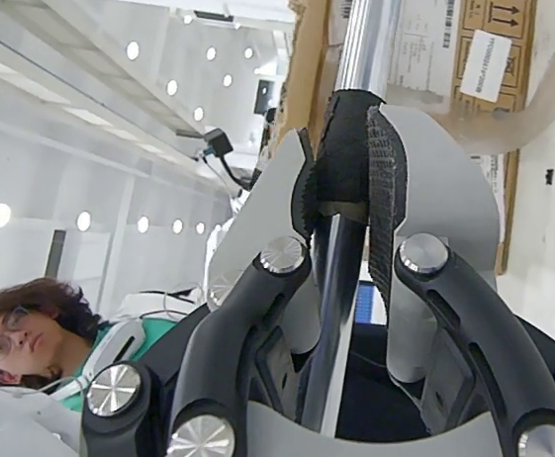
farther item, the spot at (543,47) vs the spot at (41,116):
the spot at (41,116)
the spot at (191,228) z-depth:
770.6 cm
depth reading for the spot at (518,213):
34.2 cm
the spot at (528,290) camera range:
31.3 cm
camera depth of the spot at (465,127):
34.1 cm
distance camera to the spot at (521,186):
33.6 cm
